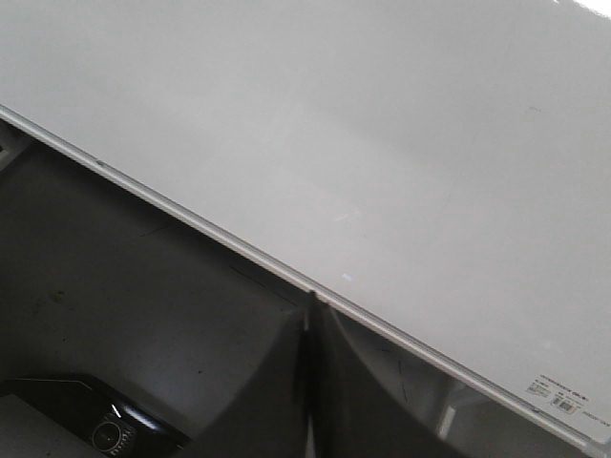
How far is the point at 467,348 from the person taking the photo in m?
0.45

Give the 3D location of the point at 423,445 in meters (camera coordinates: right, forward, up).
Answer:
(0.016, 0.062, -0.030)

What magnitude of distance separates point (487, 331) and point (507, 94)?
0.22m

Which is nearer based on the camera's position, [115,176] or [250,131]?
[250,131]

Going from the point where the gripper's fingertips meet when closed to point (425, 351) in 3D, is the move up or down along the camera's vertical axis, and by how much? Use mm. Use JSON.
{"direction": "down", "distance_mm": 101}

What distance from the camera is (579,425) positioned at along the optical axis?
0.44m

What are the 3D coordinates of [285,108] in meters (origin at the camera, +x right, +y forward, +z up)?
(-0.015, 0.418, 0.098)

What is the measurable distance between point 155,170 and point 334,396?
0.46 metres

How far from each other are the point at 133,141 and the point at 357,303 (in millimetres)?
288

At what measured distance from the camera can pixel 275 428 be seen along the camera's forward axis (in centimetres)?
6.6

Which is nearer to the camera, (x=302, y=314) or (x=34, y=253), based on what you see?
(x=302, y=314)

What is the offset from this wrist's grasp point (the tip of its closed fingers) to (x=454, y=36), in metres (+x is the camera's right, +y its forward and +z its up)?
(0.108, 0.230, 0.164)

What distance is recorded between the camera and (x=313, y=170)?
434mm

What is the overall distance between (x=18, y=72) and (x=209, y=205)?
257mm

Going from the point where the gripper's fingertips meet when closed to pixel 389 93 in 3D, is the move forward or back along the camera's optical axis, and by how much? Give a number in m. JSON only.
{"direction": "forward", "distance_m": 0.264}

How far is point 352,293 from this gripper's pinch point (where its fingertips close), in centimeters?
36.4

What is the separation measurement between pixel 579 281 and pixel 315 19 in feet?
0.99

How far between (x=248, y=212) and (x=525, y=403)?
327 millimetres

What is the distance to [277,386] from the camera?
0.08 m

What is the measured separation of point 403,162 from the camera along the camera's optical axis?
40.0 cm

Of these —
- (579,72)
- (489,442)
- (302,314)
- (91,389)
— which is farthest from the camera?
(489,442)

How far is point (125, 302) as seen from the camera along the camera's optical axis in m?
1.15

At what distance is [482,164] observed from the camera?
1.237ft

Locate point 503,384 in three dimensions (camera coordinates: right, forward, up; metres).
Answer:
(0.193, 0.454, -0.159)

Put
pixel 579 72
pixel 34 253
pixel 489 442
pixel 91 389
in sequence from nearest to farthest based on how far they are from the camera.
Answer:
pixel 579 72
pixel 91 389
pixel 489 442
pixel 34 253

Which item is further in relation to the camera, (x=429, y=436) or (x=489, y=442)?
(x=489, y=442)

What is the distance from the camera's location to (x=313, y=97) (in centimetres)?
40.5
